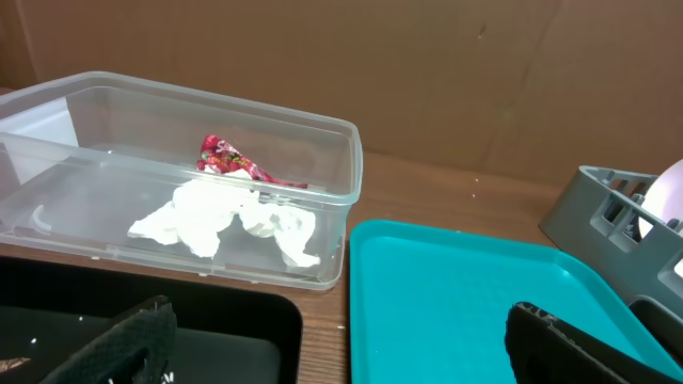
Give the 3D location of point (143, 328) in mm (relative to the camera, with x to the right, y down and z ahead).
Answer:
(-47, 32, 80)

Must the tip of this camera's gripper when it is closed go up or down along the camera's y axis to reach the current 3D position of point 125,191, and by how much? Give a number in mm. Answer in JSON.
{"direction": "up", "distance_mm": 35}

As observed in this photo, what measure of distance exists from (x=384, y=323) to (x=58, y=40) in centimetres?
61.7

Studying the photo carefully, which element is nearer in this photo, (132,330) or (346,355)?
(132,330)

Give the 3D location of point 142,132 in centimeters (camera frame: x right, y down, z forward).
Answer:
(-24.7, -7.4, 42.4)

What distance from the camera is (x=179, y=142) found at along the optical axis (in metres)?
0.430

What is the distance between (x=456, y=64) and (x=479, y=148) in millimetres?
163

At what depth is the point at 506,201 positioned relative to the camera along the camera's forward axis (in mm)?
569

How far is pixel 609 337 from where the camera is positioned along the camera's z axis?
0.344 m

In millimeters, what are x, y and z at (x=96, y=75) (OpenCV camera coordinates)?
(-278, -133, 387)

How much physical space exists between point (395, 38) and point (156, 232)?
42.8cm

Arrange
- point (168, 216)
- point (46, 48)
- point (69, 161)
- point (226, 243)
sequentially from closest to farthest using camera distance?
1. point (69, 161)
2. point (168, 216)
3. point (226, 243)
4. point (46, 48)

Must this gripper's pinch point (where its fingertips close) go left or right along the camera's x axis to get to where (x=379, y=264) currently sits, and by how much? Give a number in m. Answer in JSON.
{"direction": "right", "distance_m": 0.040}

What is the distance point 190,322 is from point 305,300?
96 mm

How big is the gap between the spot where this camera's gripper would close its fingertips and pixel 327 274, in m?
0.236

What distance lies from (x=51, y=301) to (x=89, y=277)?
0.124 feet

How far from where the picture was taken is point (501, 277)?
392mm

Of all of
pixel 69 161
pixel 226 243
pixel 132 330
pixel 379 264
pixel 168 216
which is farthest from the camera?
pixel 379 264

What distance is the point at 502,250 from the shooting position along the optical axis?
16.87 inches

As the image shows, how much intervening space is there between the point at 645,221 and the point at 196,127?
530 mm

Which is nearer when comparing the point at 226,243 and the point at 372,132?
the point at 226,243

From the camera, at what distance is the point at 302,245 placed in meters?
0.317

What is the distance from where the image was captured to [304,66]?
0.546m

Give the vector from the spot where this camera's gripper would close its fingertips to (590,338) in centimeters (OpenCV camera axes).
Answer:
(5.2, -0.4, -2.4)

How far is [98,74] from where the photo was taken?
0.391 metres

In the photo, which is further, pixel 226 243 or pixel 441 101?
pixel 441 101

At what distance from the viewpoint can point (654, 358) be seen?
0.323 m
